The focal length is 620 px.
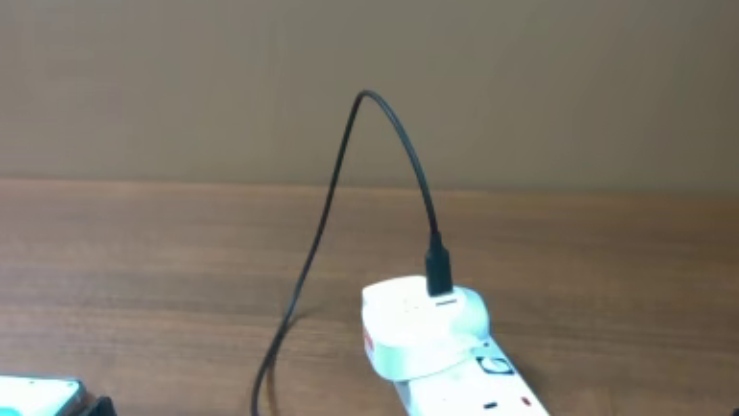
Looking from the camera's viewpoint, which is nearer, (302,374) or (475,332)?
(475,332)

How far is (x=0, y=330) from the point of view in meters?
0.458

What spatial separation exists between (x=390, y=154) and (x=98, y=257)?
0.941ft

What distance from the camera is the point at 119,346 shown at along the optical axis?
434 mm

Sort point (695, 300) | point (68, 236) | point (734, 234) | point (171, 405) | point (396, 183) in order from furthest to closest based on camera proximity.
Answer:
point (396, 183), point (68, 236), point (734, 234), point (695, 300), point (171, 405)

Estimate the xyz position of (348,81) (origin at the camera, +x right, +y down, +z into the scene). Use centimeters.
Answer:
(-1.9, -12.5, 61.7)

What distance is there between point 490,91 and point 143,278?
13.86 inches

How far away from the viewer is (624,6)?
538 millimetres

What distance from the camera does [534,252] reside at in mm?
513

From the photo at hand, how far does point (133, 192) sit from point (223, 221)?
5.41 inches

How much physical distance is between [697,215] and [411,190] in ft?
0.910

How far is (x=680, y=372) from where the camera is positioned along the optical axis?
14.54 inches

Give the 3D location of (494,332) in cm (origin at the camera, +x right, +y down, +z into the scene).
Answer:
(8.5, 8.5, 41.8)

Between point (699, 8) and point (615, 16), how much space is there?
7.3 cm

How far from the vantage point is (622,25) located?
0.546m

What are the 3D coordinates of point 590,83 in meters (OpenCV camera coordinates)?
(0.209, -0.118, 0.574)

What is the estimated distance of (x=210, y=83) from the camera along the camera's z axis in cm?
64.6

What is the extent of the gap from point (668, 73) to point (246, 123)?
418 millimetres

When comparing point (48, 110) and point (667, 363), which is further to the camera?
point (48, 110)

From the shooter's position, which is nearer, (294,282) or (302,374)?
(302,374)

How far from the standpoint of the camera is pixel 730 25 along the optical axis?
528 mm

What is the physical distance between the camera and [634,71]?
562 mm

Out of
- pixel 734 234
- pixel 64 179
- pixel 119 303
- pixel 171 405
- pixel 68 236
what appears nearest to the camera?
pixel 171 405
